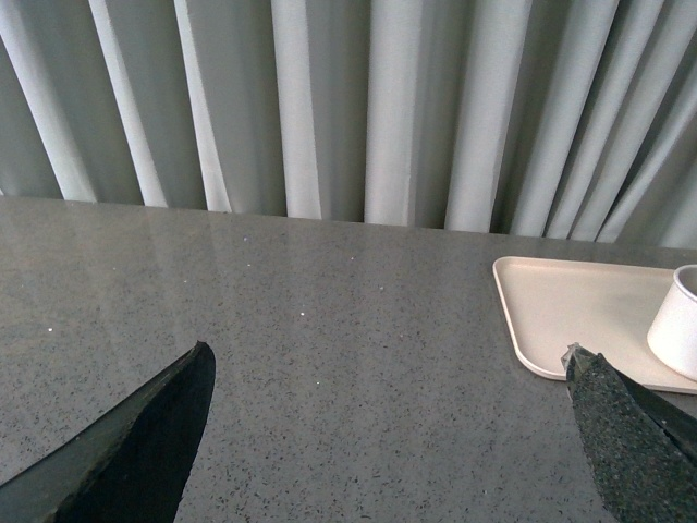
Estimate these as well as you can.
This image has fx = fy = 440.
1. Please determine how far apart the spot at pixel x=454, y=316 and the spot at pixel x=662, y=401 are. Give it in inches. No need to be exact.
17 inches
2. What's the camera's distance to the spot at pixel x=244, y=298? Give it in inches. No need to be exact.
20 inches
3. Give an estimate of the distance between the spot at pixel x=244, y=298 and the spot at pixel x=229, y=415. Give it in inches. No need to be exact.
7 inches
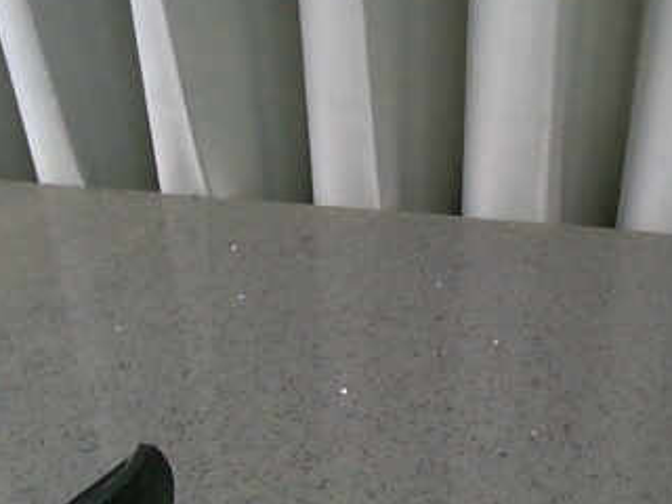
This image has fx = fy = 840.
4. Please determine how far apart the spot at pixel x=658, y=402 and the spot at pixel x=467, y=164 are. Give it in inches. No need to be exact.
11 inches
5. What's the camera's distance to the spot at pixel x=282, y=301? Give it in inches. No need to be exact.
23 inches
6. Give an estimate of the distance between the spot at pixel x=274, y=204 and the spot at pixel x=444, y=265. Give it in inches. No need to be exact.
7 inches
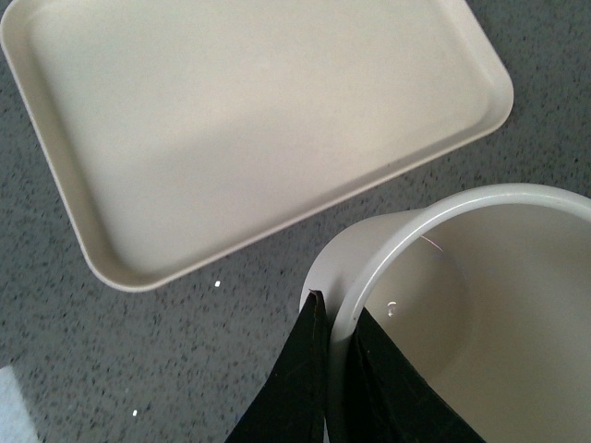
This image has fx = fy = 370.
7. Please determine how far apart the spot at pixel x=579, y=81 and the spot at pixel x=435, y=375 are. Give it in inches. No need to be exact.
10 inches
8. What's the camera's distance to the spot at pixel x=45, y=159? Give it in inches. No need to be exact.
9 inches
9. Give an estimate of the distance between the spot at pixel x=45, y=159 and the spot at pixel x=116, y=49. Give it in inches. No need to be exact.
4 inches
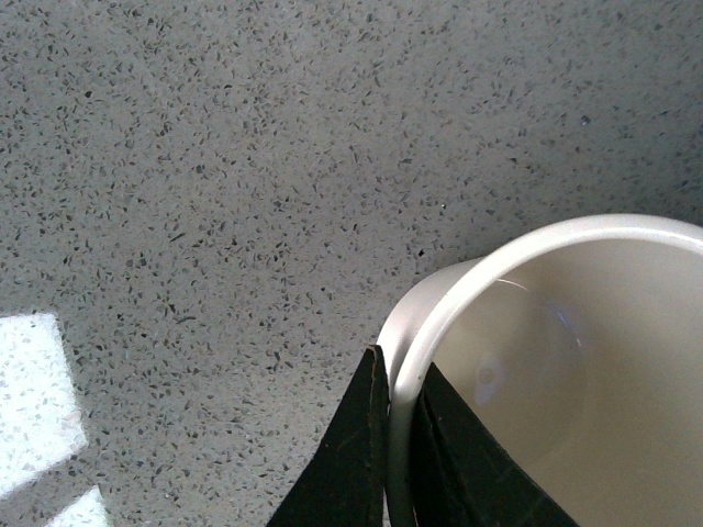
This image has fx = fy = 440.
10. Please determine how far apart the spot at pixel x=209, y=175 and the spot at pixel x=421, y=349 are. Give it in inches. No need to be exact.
5 inches
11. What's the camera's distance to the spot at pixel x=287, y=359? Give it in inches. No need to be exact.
6 inches
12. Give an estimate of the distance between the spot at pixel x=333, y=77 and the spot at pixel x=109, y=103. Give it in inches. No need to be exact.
3 inches
